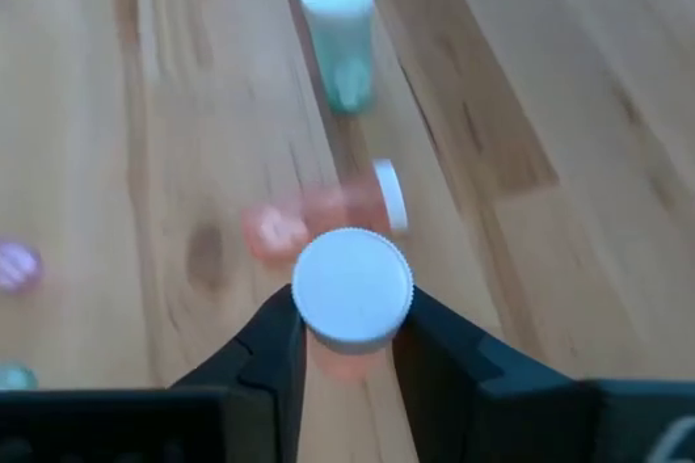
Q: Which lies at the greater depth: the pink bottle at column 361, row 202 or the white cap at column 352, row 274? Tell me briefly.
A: It's the pink bottle.
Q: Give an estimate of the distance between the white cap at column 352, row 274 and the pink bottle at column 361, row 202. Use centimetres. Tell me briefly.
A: Around 10 centimeters.
